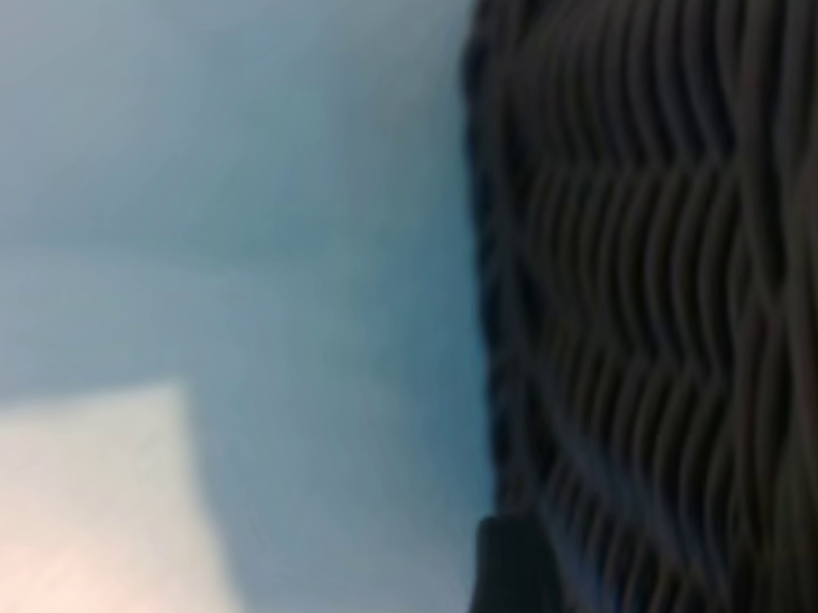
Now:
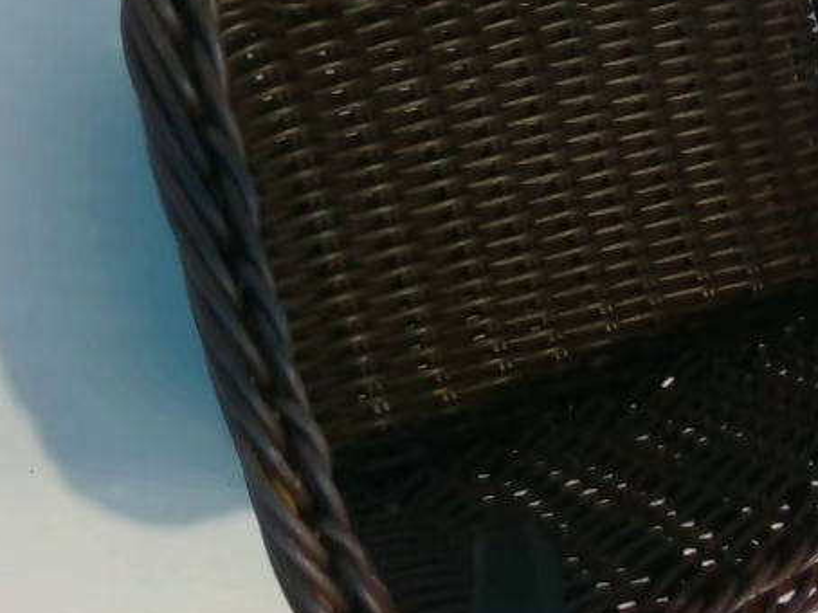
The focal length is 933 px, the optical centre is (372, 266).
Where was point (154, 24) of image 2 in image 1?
moved
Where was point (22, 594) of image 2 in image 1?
out of view
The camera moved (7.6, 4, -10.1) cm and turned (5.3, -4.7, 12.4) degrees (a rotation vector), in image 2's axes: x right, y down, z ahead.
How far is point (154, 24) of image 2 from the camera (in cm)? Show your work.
In image 1: it moved, so can't triangulate
Estimated depth ≈ 12.9 cm
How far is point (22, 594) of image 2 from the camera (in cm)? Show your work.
In image 1: out of view, so can't triangulate
Estimated depth ≈ 18.0 cm
